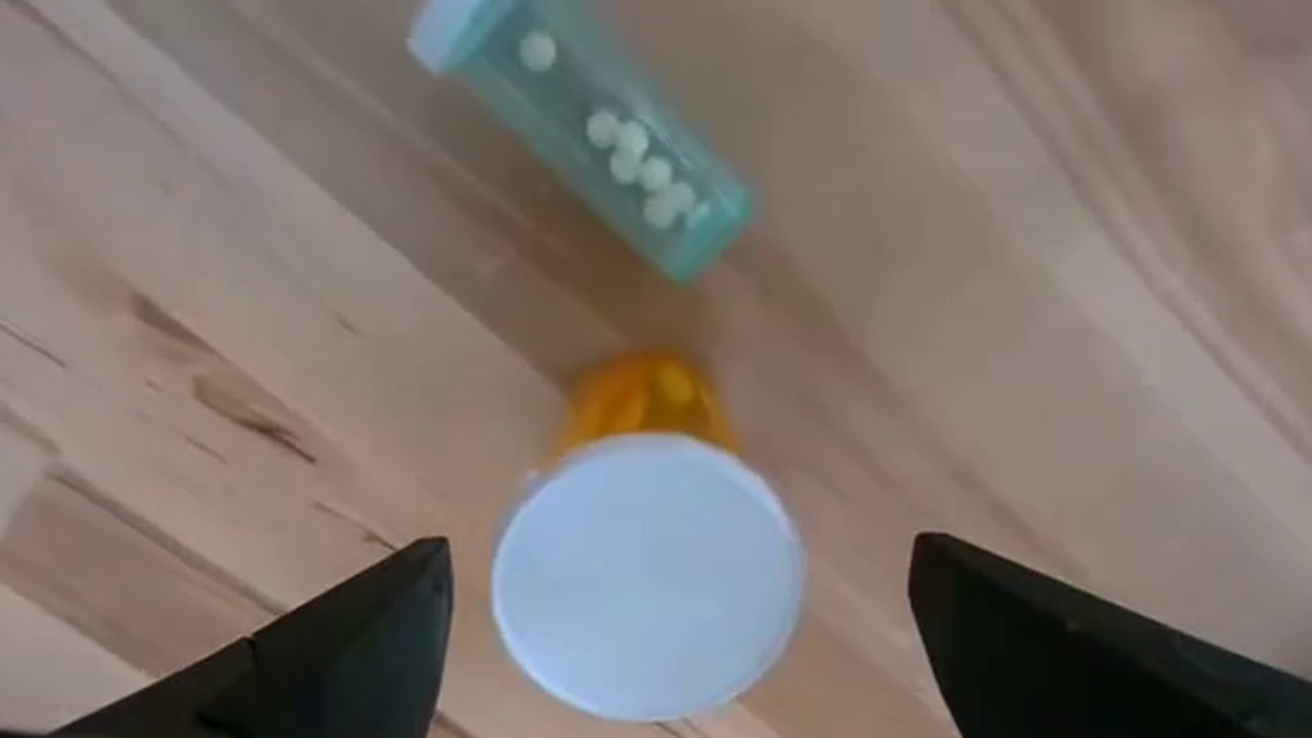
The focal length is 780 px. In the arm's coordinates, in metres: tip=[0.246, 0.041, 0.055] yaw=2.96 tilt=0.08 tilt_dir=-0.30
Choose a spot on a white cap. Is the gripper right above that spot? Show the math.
White cap: at (647, 568)
Going straight down, the gripper lands at: (696, 565)
Error right in the image ~ -0.007 m
Error up in the image ~ -0.001 m
Image right, in the arm's axes = (cos(yaw), sin(yaw)) = (cos(2.96), sin(2.96)) = (-0.984, 0.181)
Image up, in the arm's axes = (-sin(yaw), cos(yaw)) = (-0.181, -0.984)
Move = error right * image right + error up * image up = -0.007 * (-0.984, 0.181) + (-0.001) * (-0.181, -0.984) = (0.007, 0.000) m
Target = tip + move = (0.246, 0.041) + (0.007, 0.000) = (0.253, 0.041) m
Distance to move = sqrt(0.007**2 + 0.000**2) = 0.007 m
Lined up (within 0.02 m)? 0.007 < 0.02, so yes
